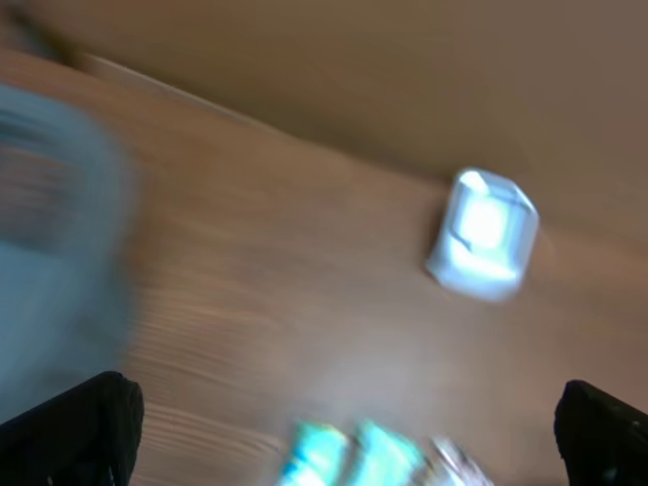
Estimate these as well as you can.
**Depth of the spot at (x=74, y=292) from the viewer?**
The z-distance from the camera to the spot at (x=74, y=292) is 18.8 in.

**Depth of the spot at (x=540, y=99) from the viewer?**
The z-distance from the camera to the spot at (x=540, y=99) is 17.7 in.

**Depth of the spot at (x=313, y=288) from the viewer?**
The z-distance from the camera to the spot at (x=313, y=288) is 21.7 in.

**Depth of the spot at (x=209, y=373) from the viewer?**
The z-distance from the camera to the spot at (x=209, y=373) is 19.4 in.

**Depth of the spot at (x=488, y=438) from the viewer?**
The z-distance from the camera to the spot at (x=488, y=438) is 19.9 in.

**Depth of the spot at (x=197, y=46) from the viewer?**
The z-distance from the camera to the spot at (x=197, y=46) is 22.0 in.

